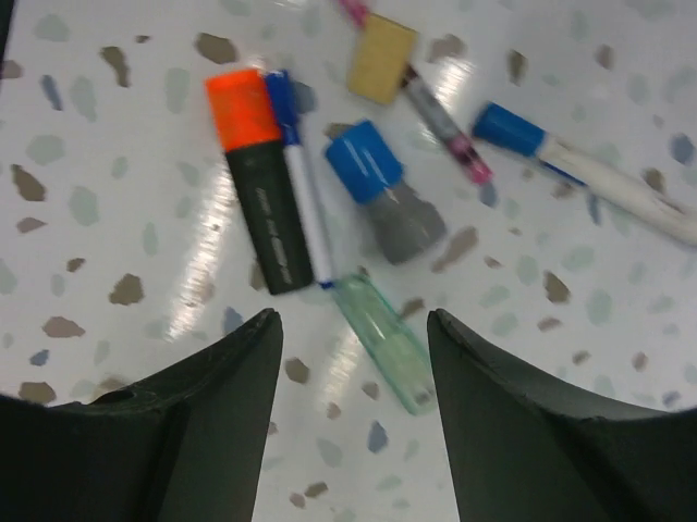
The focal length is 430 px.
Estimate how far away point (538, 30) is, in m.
0.205
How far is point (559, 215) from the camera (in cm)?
22.3
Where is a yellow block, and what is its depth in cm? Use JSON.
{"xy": [386, 46], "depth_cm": 18.3}
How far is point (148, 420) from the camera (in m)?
0.057
